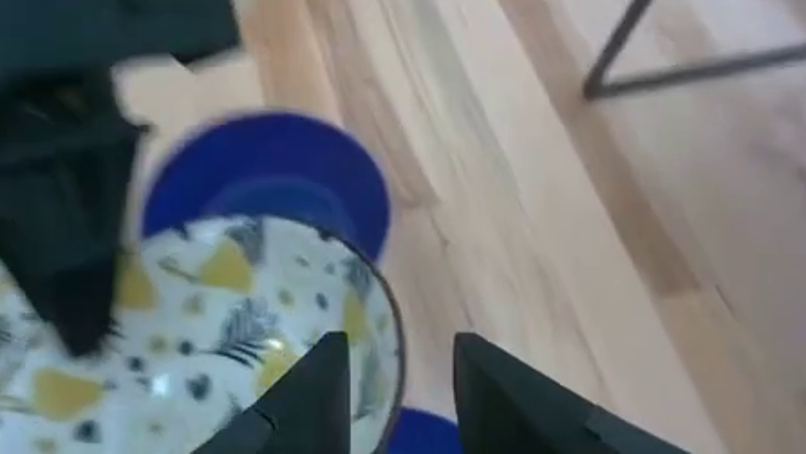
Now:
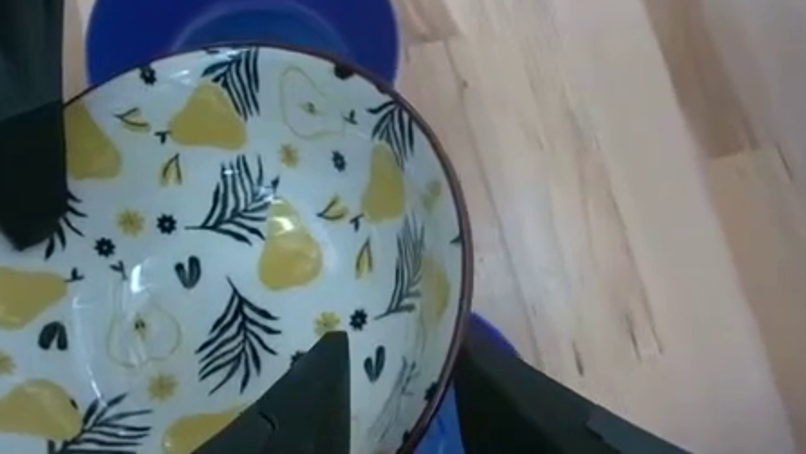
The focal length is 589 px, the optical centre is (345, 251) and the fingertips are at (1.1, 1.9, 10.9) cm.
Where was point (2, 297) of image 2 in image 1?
[55, 395]
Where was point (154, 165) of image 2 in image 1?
[182, 300]
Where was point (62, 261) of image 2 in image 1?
[102, 372]
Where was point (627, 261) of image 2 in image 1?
[597, 382]
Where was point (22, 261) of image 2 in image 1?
[75, 368]
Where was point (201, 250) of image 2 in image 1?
[210, 370]
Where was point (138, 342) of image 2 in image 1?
[154, 441]
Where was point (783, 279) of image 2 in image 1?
[740, 400]
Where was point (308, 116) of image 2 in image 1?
[300, 268]
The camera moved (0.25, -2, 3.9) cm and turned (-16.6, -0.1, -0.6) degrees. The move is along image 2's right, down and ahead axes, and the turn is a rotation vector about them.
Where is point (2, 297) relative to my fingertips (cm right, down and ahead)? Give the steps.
Same point in image 1: (55, 395)
Lens distortion: small
Corrected for the turn = (55, 395) rotated by (16.6, 0.1, 0.6) degrees = (63, 219)
Shift in y = 219 - 297 = -78 px
Pixels from centre = 219 - 251 = -32 px
Depth = (focal length * move down - pixels from centre * move ahead) / shift = (589 * (-2) - (-32) * 3.9) / (-78) = (-1178 - (-124.8)) / (-78) = -1053.2 / (-78) = 13.5 cm
Right of the camera = (x - centre x) * depth / focal length = (2 - 345) * 13.5 / 589 = -7.9 cm
Down from the camera = (y - centre y) * depth / focal length = (297 - 251) * 13.5 / 589 = 1.1 cm
From the fingertips = (right, down, depth) - fingertips = (-7.9, 1.1, 13.5) - (1.1, 1.9, 10.9) = (-9.0, -0.8, 2.6) cm
Between the fingers? no
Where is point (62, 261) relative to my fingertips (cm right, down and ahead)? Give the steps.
Same point in image 1: (102, 372)
Lens distortion: small
Corrected for the turn = (102, 372) rotated by (16.6, 0.1, 0.6) degrees = (107, 197)
Shift in y = 197 - 261 = -64 px
Pixels from centre = 197 - 251 = -54 px
Depth = (focal length * move down - pixels from centre * move ahead) / shift = (589 * (-2) - (-54) * 3.9) / (-64) = (-1178 - (-210.6)) / (-64) = -967.4 / (-64) = 15.1 cm
Right of the camera = (x - centre x) * depth / focal length = (62 - 345) * 15.1 / 589 = -7.3 cm
Down from the camera = (y - centre y) * depth / focal length = (261 - 251) * 15.1 / 589 = 0.3 cm
From the fingertips = (right, down, depth) - fingertips = (-7.3, 0.3, 15.1) - (1.1, 1.9, 10.9) = (-8.4, -1.6, 4.2) cm
Between the fingers? no
